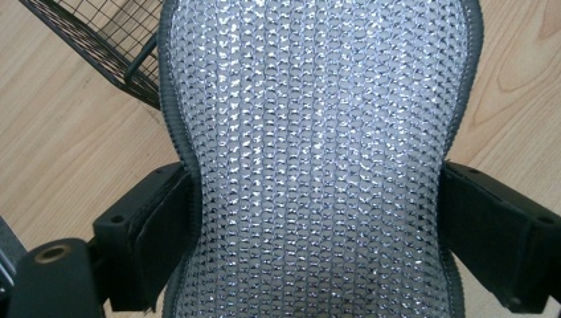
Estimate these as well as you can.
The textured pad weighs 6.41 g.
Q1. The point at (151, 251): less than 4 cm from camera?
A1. No.

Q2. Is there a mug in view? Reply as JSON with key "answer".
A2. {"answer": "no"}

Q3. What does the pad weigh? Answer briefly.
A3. 6.41 g

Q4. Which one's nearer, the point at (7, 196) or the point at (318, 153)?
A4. The point at (318, 153).

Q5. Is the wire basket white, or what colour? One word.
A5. Black

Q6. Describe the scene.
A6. A shiny silver textured pad with dark grey edging and a narrowed middle fills the center of the view, between two black gripper fingers. Below it is a light wood-grain surface, with part of a black wire basket at the top left.

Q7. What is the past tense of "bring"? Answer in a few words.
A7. It is "brought"

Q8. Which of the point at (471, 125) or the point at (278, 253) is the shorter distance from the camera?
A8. The point at (278, 253).

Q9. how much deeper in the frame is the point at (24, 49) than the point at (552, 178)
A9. ~10.4 cm.

